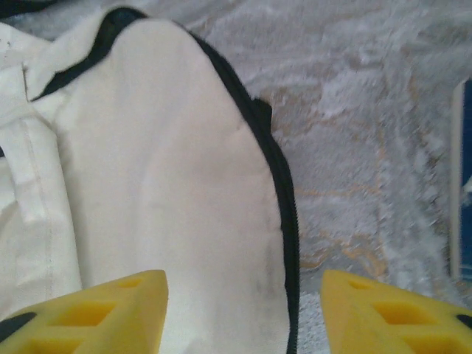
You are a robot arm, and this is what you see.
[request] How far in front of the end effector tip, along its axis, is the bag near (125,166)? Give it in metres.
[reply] 0.120
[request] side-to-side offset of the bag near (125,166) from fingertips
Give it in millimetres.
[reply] left by 84
